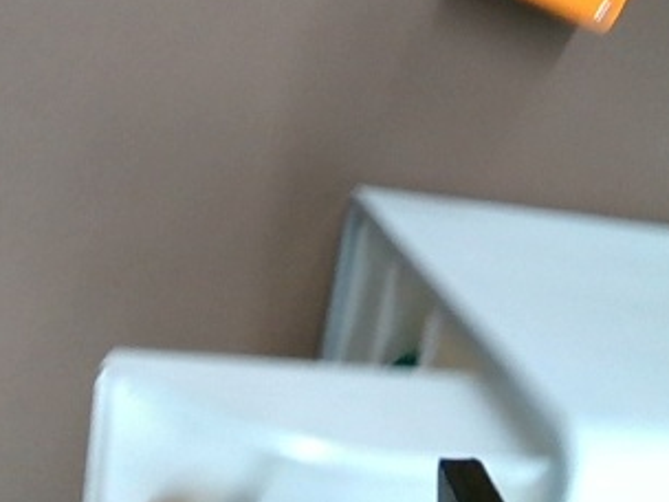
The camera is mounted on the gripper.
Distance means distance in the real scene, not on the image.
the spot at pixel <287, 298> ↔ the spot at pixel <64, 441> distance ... 17.0 centimeters
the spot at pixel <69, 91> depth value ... 46.3 centimeters
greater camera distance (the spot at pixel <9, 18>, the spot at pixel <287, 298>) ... The spot at pixel <287, 298>
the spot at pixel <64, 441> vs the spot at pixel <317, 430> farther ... The spot at pixel <64, 441>
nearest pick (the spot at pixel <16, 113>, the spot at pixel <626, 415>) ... The spot at pixel <626, 415>
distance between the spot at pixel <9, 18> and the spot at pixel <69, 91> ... 5.1 centimeters
